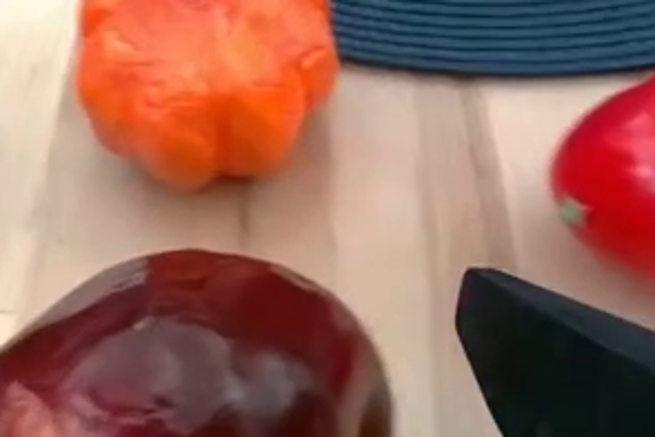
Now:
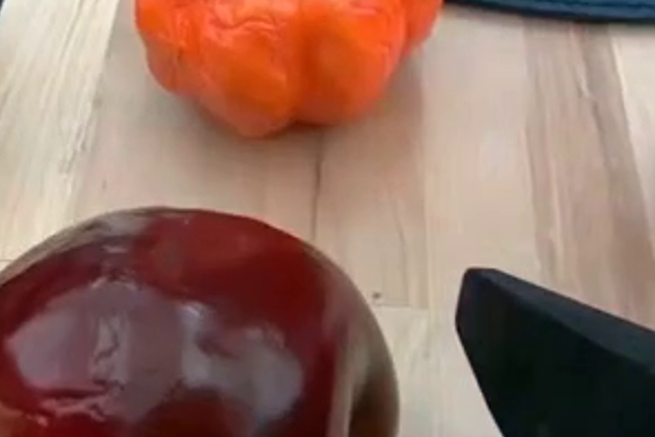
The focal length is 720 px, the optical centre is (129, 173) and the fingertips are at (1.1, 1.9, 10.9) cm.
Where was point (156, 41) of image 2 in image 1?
[98, 114]
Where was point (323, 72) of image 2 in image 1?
[237, 139]
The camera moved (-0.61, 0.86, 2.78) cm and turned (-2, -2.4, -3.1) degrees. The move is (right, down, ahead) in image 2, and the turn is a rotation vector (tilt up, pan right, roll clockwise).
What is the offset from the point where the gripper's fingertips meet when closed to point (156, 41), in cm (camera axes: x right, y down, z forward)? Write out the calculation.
In image 1: (98, 114)
Lens distortion: small
With the camera's turn undone = (98, 114) rotated by (2, 2.4, 3.1) degrees = (132, 88)
Disparity in y = 88 − 41 = 47 px
Pixels from centre = 88 − 173 = -85 px
Depth = (focal length × move down − pixels from centre × move ahead) / disparity = (720 × 0.86 − (-85) × 2.78) / 47 = (619.2 − (-236.3)) / 47 = 855.5 / 47 = 18.2 cm
Right of the camera = (x − centre x) × depth / focal length = (156 − 129) × 18.2 / 720 = 0.7 cm
Down from the camera = (y − centre y) × depth / focal length = (41 − 173) × 18.2 / 720 = -3.3 cm
Offset = (right, down, depth) − fingertips = (0.7, -3.3, 18.2) − (1.1, 1.9, 10.9) = (-0.4, -5.2, 7.3) cm
Would closing now pinch that exact spot? no
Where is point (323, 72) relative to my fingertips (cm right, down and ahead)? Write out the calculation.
In image 1: (237, 139)
Lens distortion: small
With the camera's turn undone = (237, 139) rotated by (2, 2.4, 3.1) degrees = (271, 120)
Disparity in x = 271 − 323 = -52 px
Pixels from centre = 271 − 129 = 142 px
Depth = (focal length × move right − pixels from centre × move ahead) / disparity = (720 × (-0.61) − 142 × 2.78) / (-52) = (-439.2 − 394.76) / (-52) = -833.96 / (-52) = 16.0 cm
Right of the camera = (x − centre x) × depth / focal length = (323 − 129) × 16.0 / 720 = 4.3 cm
Down from the camera = (y − centre y) × depth / focal length = (72 − 173) × 16.0 / 720 = -2.2 cm
Offset = (right, down, depth) − fingertips = (4.3, -2.2, 16.0) − (1.1, 1.9, 10.9) = (3.2, -4.1, 5.1) cm
Would closing now pinch that exact spot? no
